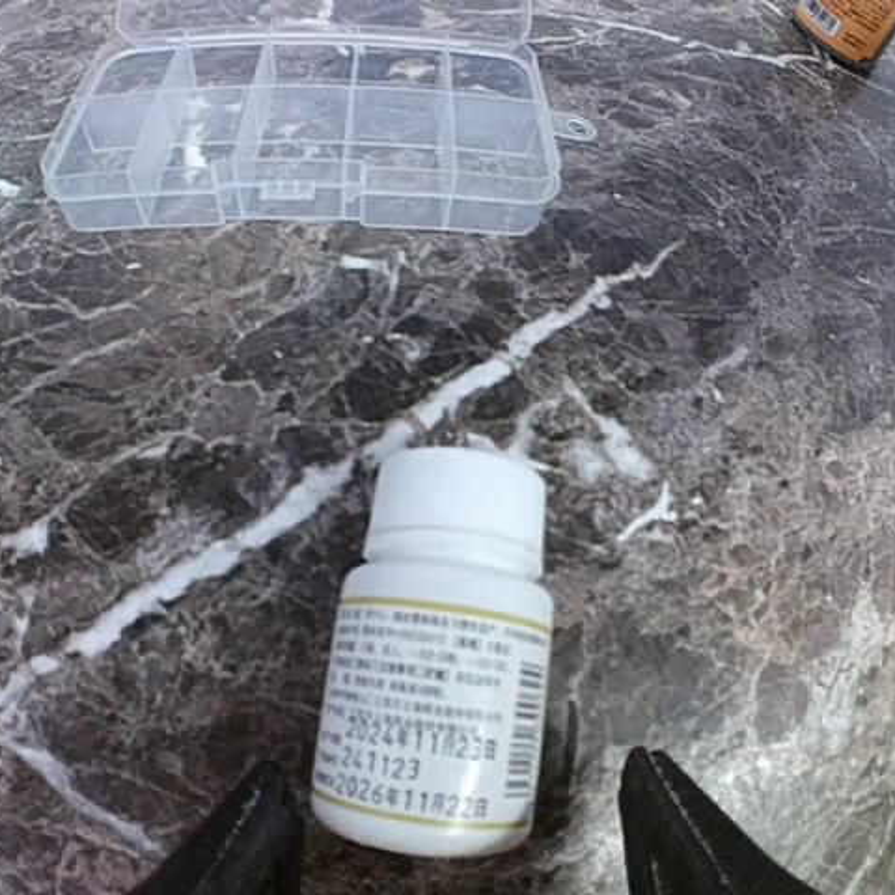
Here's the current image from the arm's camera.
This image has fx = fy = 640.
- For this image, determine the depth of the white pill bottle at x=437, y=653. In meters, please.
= 0.082
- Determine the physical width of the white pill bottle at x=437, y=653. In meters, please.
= 0.032
